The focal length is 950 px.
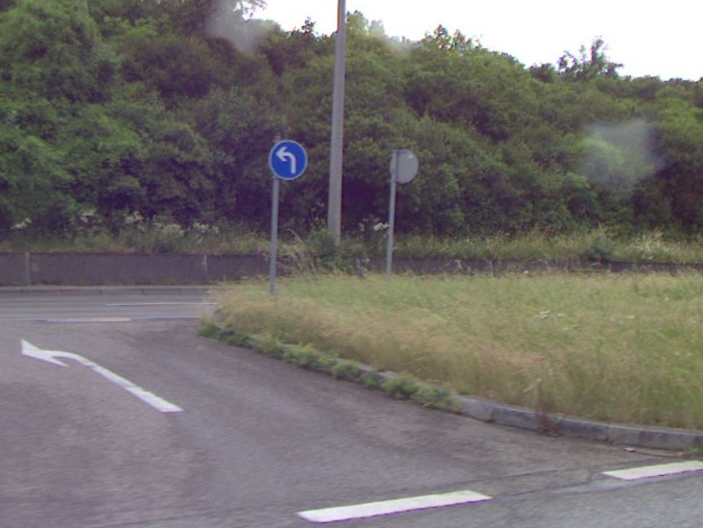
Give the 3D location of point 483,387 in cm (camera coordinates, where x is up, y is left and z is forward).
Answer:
(-124, -133, 1028)

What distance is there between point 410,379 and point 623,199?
29.3 metres

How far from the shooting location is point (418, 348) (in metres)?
11.1

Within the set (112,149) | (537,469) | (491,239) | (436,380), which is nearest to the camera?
(537,469)

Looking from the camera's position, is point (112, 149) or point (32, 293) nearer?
point (32, 293)

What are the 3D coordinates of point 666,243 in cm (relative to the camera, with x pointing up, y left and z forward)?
(66, -1070, 3568)

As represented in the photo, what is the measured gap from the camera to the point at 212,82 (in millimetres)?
30974

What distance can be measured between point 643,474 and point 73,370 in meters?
5.77

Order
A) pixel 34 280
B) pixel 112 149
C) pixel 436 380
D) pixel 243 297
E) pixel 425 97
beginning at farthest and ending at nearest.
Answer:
pixel 425 97
pixel 112 149
pixel 34 280
pixel 243 297
pixel 436 380

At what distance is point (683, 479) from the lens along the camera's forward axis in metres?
7.69

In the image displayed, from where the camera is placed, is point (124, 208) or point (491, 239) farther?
point (491, 239)

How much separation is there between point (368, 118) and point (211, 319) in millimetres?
16487

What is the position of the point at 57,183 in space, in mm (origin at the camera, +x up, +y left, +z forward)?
(2043, 7690, 24042)

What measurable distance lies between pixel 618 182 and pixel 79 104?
20.9 metres

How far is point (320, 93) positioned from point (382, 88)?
14.2ft

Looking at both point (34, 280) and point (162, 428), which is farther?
point (34, 280)

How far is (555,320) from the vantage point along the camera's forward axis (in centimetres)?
1168

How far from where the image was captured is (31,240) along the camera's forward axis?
896 inches

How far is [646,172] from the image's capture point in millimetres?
38890

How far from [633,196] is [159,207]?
20555 millimetres

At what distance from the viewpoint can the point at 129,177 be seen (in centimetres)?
2455

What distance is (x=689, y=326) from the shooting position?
11.1 meters

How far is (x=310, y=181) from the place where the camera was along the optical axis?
94.8 ft
